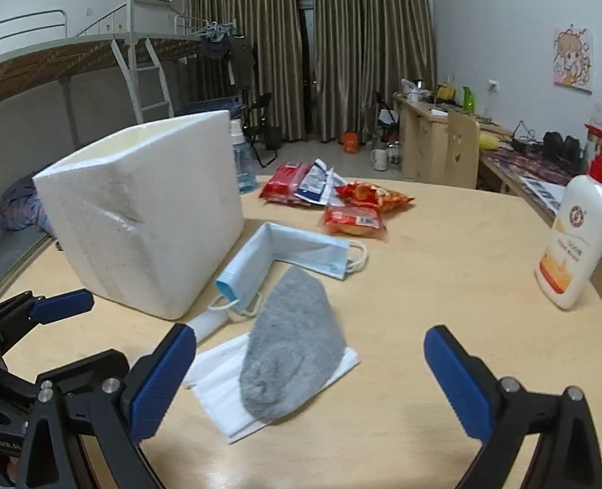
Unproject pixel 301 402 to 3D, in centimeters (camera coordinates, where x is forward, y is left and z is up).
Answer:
(15.6, 0.1, -10.1)

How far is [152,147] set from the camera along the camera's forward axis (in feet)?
0.56

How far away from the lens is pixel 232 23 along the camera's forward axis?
2606 millimetres

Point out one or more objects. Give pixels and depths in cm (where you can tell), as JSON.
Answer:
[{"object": "desk", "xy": [533, 175], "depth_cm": 54.0}, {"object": "grey sock", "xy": [291, 341], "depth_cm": 18.6}, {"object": "white lotion bottle", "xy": [576, 233]}, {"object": "white foam box", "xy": [148, 206], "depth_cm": 17.8}, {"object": "folded white cloth", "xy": [224, 399], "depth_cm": 16.8}, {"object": "white foam strip", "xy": [206, 325], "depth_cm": 22.0}]

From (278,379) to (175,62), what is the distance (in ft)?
13.59

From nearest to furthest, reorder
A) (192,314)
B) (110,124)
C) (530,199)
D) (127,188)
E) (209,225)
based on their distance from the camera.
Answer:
(127,188), (192,314), (209,225), (530,199), (110,124)

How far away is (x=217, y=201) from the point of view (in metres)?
0.28

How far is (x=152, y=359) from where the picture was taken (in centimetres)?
8.0

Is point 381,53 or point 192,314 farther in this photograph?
point 381,53

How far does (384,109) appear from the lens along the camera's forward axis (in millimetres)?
2525

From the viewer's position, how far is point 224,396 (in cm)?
17.0

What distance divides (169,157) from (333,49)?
3455mm

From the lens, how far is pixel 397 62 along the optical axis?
2.66 m

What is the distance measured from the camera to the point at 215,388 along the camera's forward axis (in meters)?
0.17

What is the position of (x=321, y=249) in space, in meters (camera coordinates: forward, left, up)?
(0.269, -0.020, -0.005)

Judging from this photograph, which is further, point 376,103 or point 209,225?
point 376,103

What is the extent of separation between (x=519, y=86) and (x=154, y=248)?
5.999 feet

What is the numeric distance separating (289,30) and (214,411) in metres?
3.78
